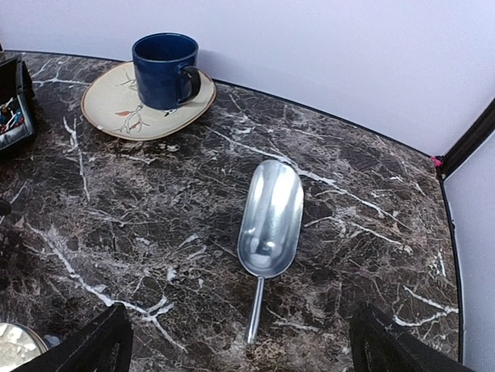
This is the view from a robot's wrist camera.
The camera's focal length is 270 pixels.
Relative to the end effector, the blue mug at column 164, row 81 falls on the left.
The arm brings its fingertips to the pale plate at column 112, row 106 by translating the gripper 19 cm left, 4 cm up and 31 cm forward.
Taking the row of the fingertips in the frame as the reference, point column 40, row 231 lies above it.
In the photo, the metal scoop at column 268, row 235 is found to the right of the gripper.
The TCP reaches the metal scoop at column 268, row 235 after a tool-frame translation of 3 cm right, 6 cm down and 14 cm forward.
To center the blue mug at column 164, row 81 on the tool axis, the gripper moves 10 cm left and 7 cm up.
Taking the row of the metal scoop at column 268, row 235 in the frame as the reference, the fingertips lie below it.
